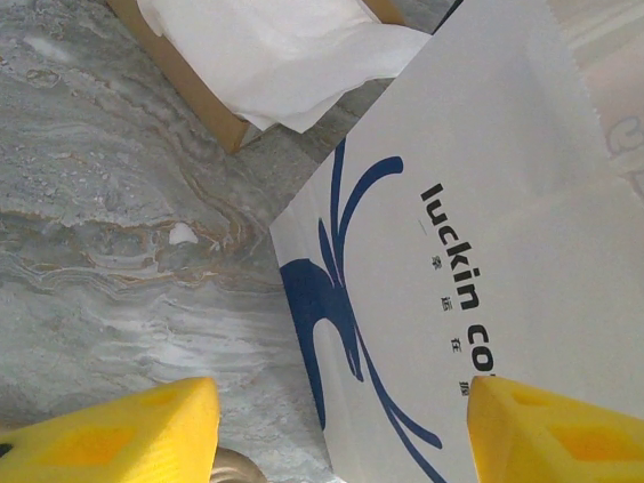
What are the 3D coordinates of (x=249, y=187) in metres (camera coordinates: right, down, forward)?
(-0.062, -0.046, 0.388)

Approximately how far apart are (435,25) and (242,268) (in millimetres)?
383

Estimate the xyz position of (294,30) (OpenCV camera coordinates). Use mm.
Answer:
(-26, -196, 412)

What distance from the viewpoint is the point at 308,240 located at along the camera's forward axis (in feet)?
1.014

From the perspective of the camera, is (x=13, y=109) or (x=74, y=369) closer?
(x=74, y=369)

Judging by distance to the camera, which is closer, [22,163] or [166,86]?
[22,163]

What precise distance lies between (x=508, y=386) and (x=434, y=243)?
0.351 ft

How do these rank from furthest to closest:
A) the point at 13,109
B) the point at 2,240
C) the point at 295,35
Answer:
the point at 295,35 > the point at 13,109 > the point at 2,240

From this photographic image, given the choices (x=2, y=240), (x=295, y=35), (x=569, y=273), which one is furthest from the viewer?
(x=295, y=35)

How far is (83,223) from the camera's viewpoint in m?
0.333

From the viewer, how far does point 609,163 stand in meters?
0.113

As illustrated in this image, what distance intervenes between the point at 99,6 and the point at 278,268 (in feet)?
0.882

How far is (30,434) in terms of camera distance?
69 millimetres

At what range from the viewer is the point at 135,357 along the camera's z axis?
12.74 inches

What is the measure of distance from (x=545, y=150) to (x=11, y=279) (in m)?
0.333

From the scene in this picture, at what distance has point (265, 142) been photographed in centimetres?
40.5

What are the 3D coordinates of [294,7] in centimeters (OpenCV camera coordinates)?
(-2.6, -22.2, 42.0)

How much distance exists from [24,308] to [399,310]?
0.253m

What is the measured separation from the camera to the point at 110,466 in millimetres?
61

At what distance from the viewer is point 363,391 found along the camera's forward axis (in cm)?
27.5

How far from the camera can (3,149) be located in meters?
0.325

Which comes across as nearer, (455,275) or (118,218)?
(455,275)
